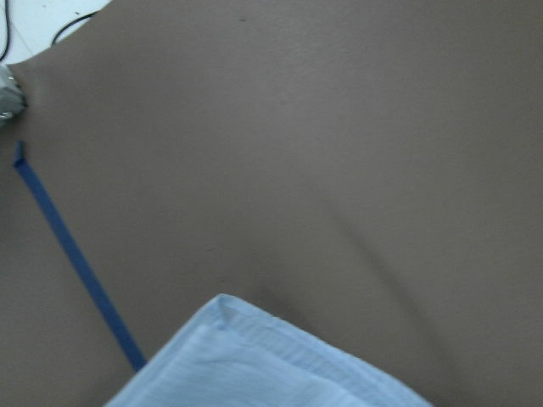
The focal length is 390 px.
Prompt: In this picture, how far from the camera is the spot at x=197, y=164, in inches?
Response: approximately 10.2 in

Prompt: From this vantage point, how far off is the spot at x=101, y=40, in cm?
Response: approximately 28.3 cm

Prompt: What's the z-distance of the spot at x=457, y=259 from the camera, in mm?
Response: approximately 226 mm

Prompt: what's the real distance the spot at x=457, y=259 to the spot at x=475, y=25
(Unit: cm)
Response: approximately 14.5 cm

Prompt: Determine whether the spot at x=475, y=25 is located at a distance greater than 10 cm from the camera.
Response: yes

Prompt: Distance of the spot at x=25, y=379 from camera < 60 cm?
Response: yes

